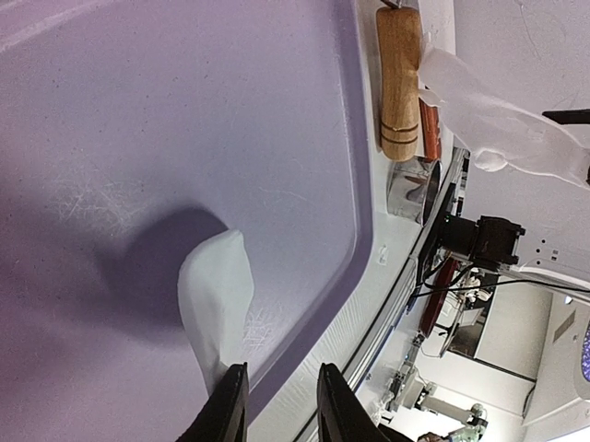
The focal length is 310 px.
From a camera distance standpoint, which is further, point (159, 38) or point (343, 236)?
point (343, 236)

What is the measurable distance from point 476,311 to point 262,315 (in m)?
2.858

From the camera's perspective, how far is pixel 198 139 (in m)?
0.104

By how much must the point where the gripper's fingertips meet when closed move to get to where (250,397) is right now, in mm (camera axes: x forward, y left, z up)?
(82, 24, -64)

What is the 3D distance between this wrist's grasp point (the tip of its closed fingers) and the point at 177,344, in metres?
0.053

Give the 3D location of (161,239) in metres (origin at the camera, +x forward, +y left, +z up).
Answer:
(0.102, 0.043, -0.008)

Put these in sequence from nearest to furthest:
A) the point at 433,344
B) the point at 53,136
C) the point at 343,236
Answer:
the point at 53,136
the point at 343,236
the point at 433,344

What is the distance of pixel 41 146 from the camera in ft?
0.205

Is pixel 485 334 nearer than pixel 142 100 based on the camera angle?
No

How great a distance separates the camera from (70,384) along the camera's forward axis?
0.265 ft

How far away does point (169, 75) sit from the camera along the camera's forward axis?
0.087 meters

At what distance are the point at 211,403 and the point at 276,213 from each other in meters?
0.097

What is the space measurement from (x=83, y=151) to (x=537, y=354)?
203.27 inches

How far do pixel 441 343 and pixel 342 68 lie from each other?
10.119ft

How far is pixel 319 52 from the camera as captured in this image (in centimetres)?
14.2

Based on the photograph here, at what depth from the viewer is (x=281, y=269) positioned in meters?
0.167

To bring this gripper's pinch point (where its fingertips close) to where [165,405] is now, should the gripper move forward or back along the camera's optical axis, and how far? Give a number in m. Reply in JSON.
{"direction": "forward", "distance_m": 0.027}

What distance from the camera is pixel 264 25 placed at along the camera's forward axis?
0.360 feet

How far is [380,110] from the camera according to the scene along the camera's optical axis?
0.724ft

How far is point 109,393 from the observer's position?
9.5cm

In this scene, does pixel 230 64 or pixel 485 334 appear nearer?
pixel 230 64

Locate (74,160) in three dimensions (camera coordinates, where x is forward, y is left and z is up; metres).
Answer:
(0.071, 0.058, 0.015)

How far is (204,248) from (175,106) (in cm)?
5.0

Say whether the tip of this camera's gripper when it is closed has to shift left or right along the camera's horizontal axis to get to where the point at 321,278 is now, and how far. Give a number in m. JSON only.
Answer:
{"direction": "right", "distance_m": 0.023}

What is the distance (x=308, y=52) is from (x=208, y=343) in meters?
0.132

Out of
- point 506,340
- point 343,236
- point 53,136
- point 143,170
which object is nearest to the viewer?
point 53,136

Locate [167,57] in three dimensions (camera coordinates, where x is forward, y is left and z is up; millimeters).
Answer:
(84, 37, 49)
